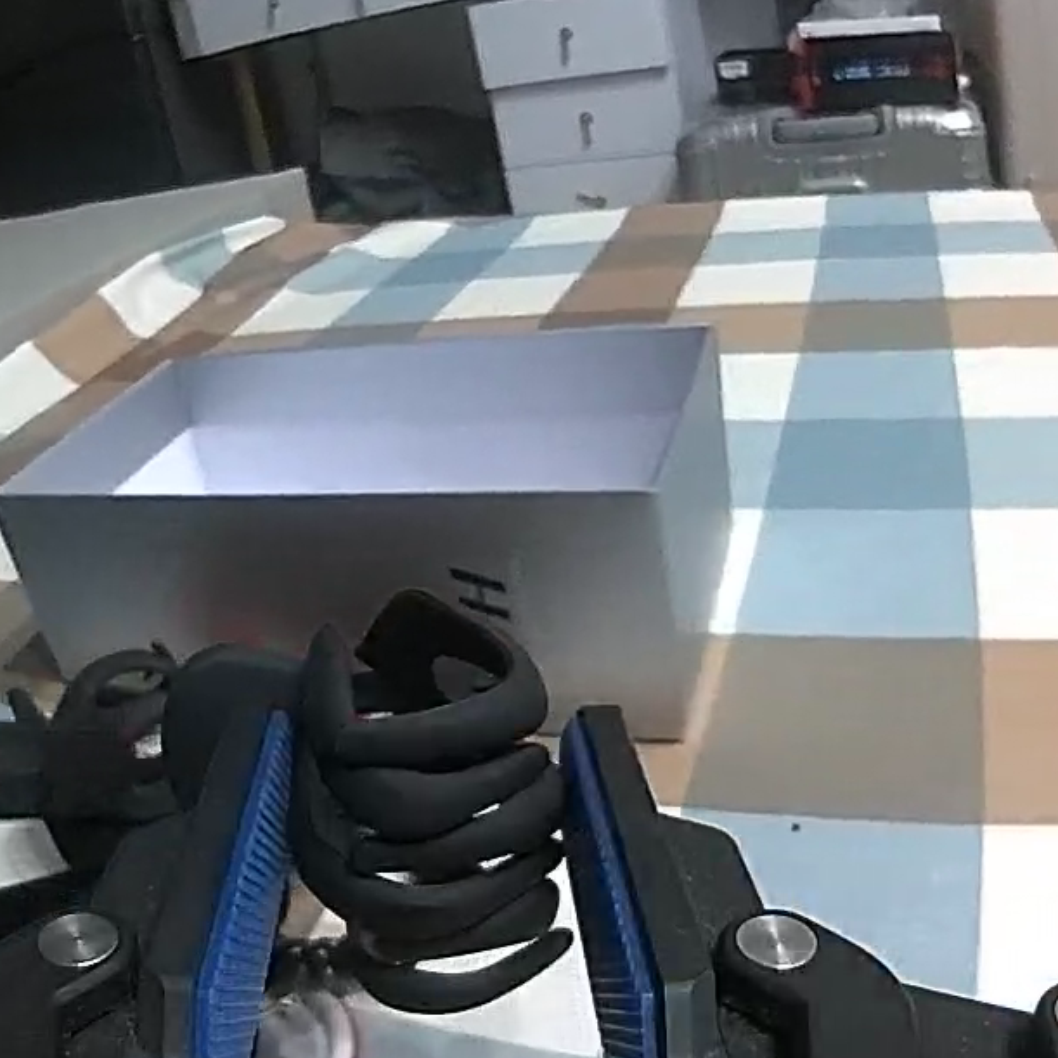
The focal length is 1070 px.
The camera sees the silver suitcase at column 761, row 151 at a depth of 145 centimetres.
